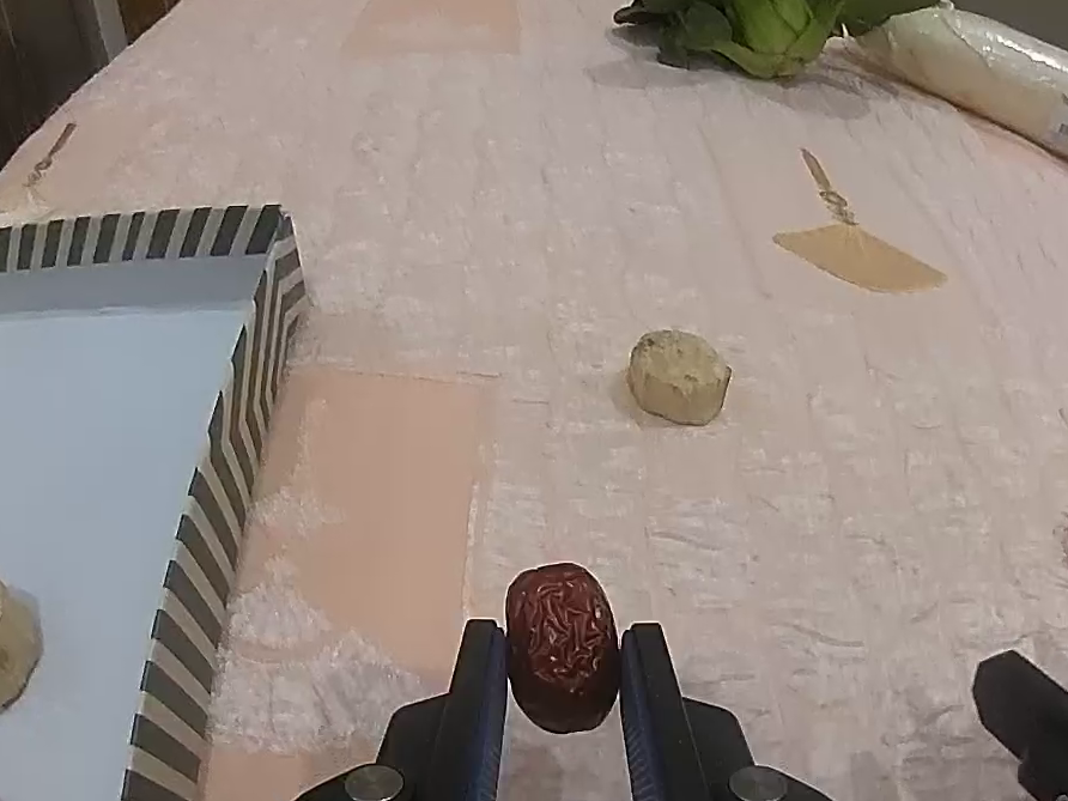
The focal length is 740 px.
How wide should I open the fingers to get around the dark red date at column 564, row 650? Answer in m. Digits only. 0.017
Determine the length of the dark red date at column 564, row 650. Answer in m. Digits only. 0.028
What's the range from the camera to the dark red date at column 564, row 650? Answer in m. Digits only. 0.113
